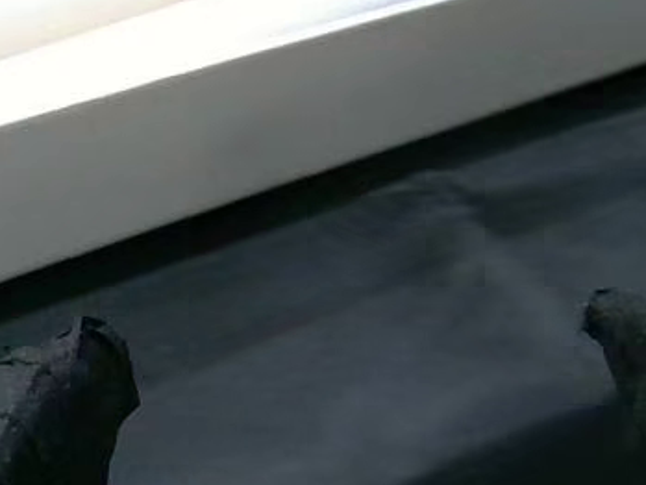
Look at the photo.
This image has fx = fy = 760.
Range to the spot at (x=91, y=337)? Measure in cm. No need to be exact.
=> 9
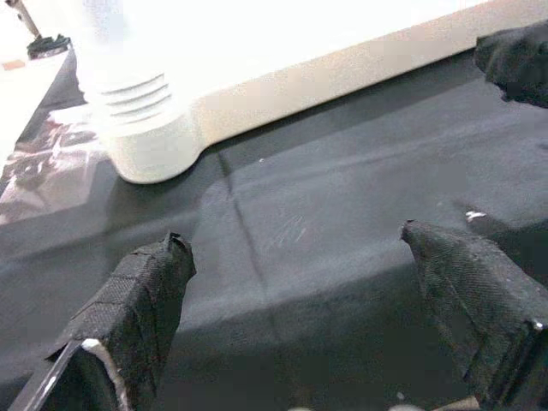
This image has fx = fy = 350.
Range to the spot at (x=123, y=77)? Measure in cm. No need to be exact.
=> 21
